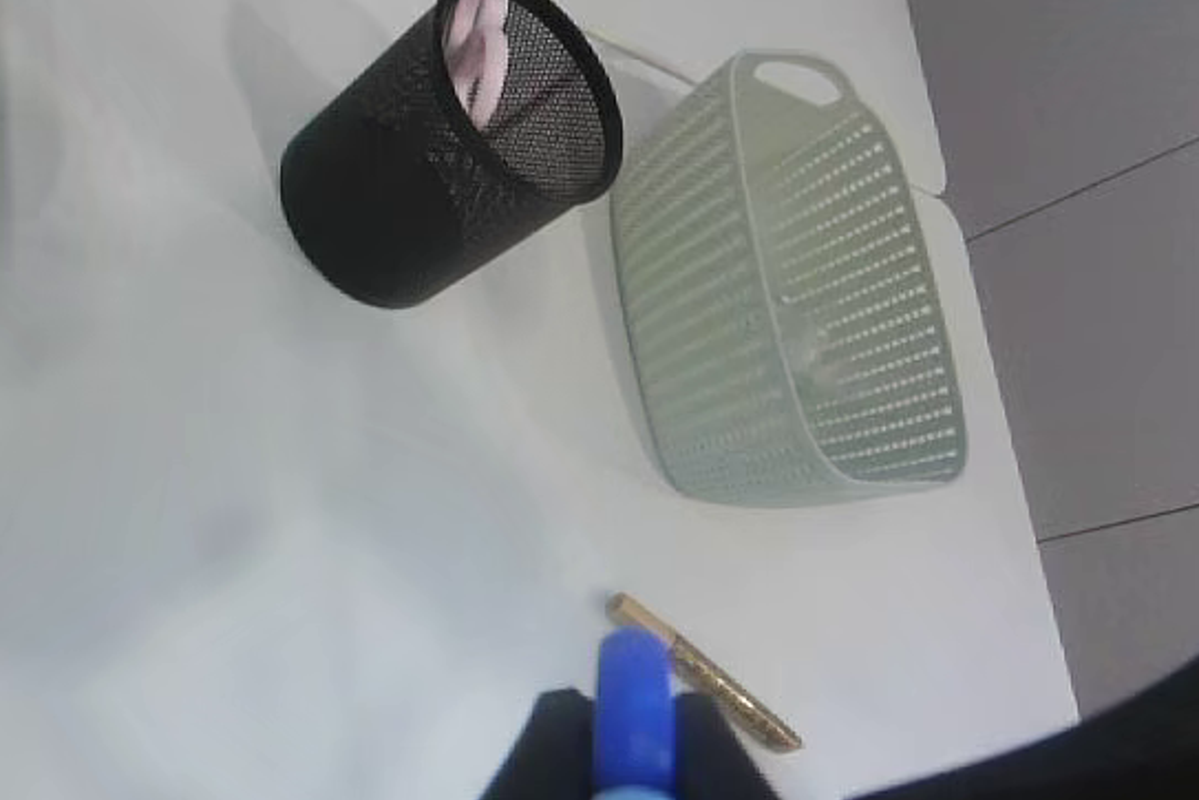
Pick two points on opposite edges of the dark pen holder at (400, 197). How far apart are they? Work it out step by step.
Real size ≈ 12.8 cm
Opposite edges: (293, 230), (592, 51)
Apparent size = √((592 - 293)² + (230 - 51)²) = 348 px
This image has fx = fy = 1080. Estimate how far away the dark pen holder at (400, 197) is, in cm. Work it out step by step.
Distance from the camera = focal length · real size / apparent size = 1080 · 12.8 / 348 = 39.7 cm
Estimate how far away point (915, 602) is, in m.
0.652
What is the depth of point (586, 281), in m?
0.519
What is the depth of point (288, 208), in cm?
40.6
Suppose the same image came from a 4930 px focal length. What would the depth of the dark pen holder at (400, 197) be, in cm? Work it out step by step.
Distance from the camera = focal length · real size / apparent size = 4930 · 12.8 / 348 = 181.3 cm
